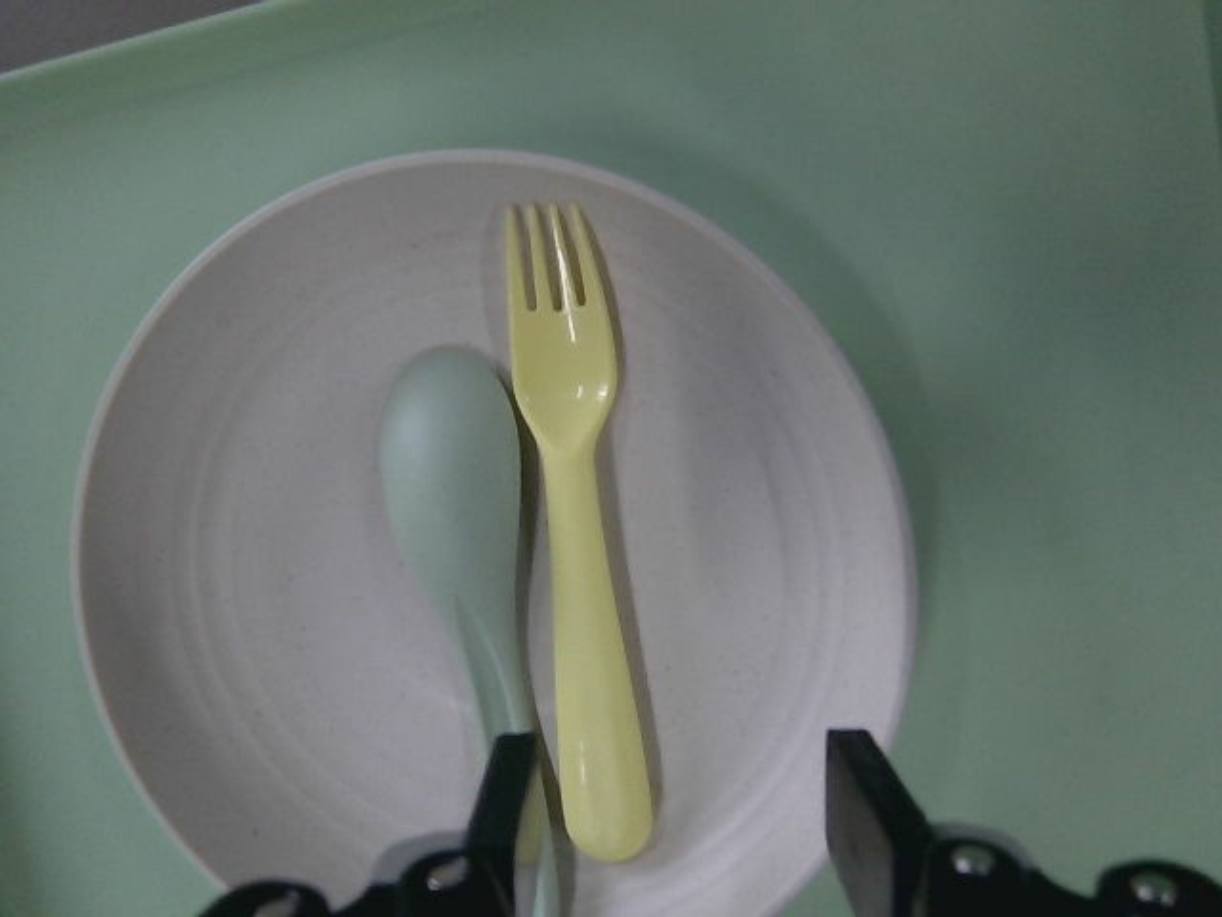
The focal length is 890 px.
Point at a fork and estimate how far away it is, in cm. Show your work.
Position in the image: (562, 342)
Opposite edges: (551, 205), (603, 860)
Size in pixels = √((603 − 551)² + (860 − 205)²) = 657 px
True size ≈ 15.7 cm
Depth = focal length × true size ÷ size in pixels = 890 × 15.7 ÷ 657 = 21.3 cm
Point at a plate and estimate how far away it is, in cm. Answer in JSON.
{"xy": [281, 686], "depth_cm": 23.1}
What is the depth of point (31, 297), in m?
0.239
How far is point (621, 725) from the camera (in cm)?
21.5
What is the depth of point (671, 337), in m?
0.211
